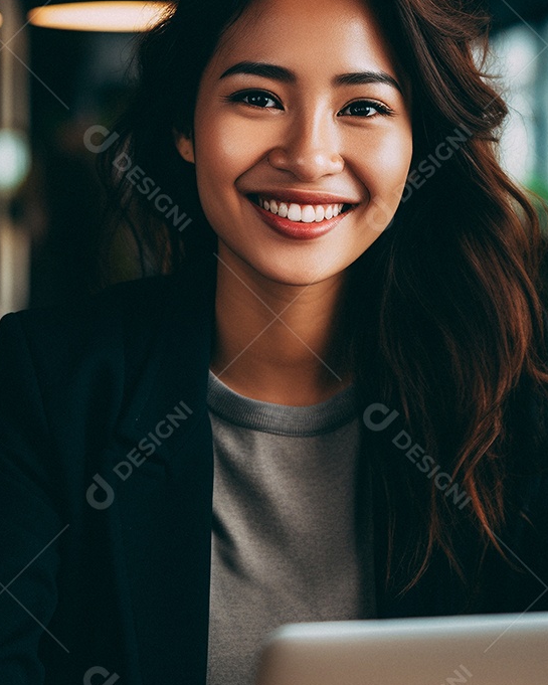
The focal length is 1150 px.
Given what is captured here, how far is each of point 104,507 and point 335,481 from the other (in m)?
0.32

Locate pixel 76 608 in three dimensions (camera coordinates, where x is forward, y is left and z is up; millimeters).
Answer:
(1388, 237, -320)

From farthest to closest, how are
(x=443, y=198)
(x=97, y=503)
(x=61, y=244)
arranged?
(x=61, y=244) > (x=443, y=198) > (x=97, y=503)

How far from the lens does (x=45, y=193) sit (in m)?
4.72

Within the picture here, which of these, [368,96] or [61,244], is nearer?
[368,96]

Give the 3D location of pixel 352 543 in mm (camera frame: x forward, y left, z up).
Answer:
(1484, -101, -259)

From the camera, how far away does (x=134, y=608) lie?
4.45 ft

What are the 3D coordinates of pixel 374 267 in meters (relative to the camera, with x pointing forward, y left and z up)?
(1.62, -0.14, 0.11)

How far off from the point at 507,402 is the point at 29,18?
186cm

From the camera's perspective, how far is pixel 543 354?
64.2 inches

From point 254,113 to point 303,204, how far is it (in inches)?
5.0

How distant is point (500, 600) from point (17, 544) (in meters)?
0.62

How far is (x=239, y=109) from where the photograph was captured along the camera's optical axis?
55.2 inches

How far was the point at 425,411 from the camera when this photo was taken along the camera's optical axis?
155cm

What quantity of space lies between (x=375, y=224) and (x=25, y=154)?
741 centimetres

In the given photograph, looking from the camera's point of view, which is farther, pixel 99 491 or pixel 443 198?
pixel 443 198

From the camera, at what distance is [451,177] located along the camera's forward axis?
5.26 feet

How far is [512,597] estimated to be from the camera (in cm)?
146

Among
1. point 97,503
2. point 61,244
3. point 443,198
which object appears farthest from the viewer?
point 61,244

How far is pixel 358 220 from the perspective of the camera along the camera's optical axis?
1453 millimetres

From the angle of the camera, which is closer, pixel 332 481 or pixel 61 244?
pixel 332 481

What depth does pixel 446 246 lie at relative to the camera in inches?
63.6

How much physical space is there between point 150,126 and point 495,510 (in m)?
0.72
